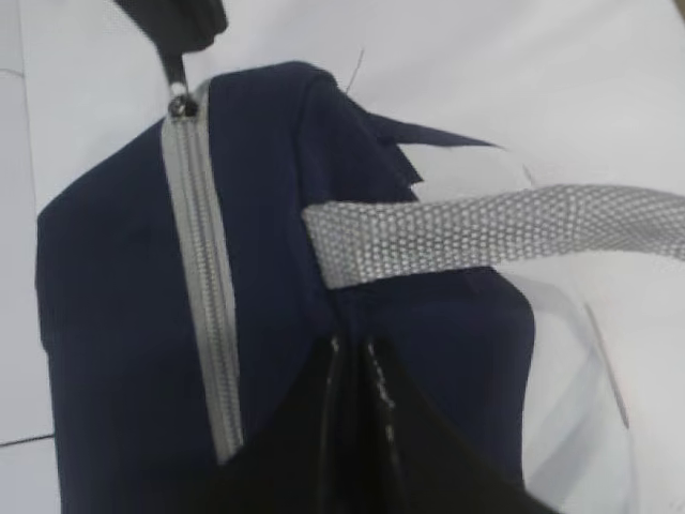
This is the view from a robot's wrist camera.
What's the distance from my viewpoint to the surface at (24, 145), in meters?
The surface at (24, 145) sits about 0.463 meters away.

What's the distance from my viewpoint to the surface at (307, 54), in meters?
The surface at (307, 54) sits about 0.310 meters away.

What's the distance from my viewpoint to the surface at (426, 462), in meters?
The surface at (426, 462) sits about 0.072 meters away.

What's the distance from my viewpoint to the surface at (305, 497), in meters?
The surface at (305, 497) sits about 0.063 meters away.

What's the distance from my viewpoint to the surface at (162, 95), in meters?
The surface at (162, 95) sits about 0.370 meters away.

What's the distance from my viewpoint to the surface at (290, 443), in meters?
The surface at (290, 443) sits about 0.077 meters away.

